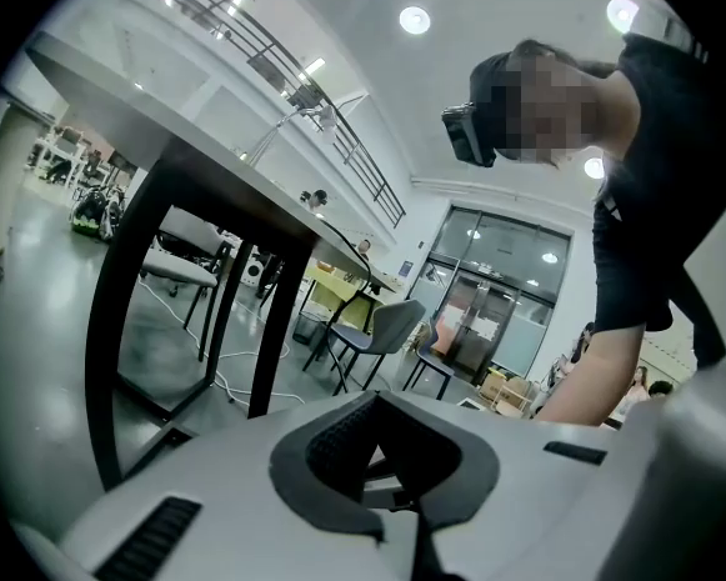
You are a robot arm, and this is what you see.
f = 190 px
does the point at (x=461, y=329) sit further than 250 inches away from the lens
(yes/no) No.
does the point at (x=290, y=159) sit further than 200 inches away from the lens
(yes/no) No.
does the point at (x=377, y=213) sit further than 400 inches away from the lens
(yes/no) No.
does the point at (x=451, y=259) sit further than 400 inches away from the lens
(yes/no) No.
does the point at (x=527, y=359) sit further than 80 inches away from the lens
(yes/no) Yes.
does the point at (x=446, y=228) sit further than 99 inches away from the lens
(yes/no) Yes.
